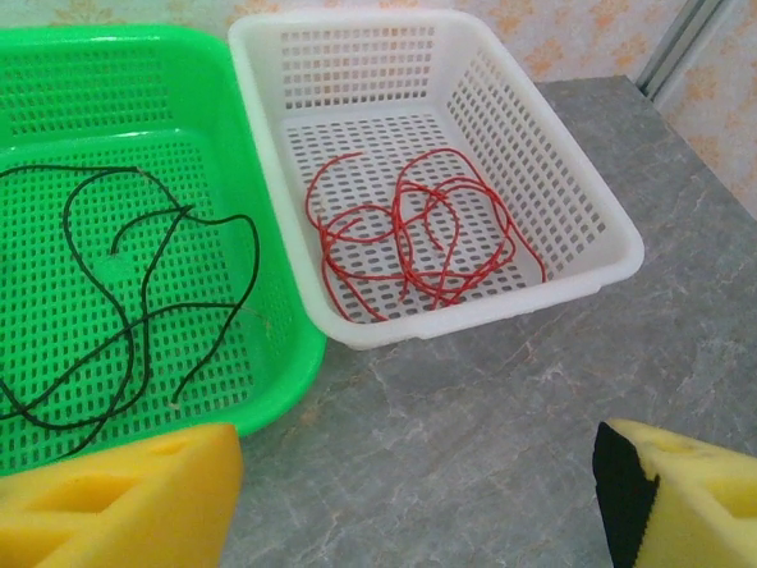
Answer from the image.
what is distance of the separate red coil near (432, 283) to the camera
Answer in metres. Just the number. 0.449
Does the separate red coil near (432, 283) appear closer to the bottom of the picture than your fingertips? no
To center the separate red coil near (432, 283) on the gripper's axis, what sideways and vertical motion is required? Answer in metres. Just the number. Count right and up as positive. 0.020, -0.141
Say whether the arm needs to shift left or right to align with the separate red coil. right
